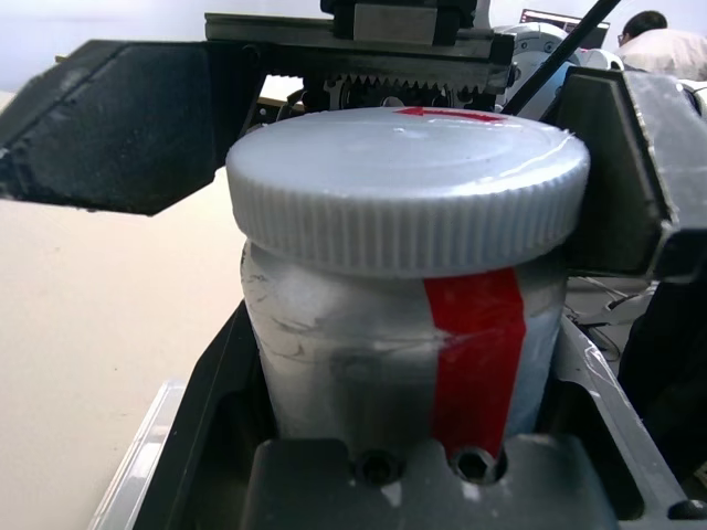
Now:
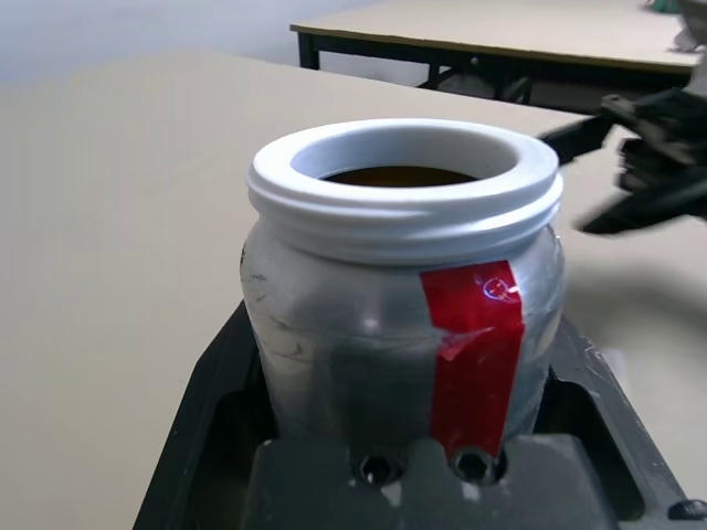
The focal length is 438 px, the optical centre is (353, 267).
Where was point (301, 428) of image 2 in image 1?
on the gripper
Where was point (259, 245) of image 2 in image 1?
moved
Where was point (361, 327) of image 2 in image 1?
moved
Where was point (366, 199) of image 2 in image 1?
moved
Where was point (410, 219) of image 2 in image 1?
moved
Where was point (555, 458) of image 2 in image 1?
on the gripper
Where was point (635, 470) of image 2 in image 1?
on the gripper
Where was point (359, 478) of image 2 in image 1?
on the gripper
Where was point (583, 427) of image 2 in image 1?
on the gripper
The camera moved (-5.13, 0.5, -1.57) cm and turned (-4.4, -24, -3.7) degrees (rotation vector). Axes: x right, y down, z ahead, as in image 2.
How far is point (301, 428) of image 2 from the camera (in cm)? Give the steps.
In image 1: it moves with the camera, so can't triangulate
Estimated depth ≈ 7.8 cm
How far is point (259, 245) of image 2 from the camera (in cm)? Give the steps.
In image 1: it moved, so can't triangulate
Estimated depth ≈ 7.4 cm
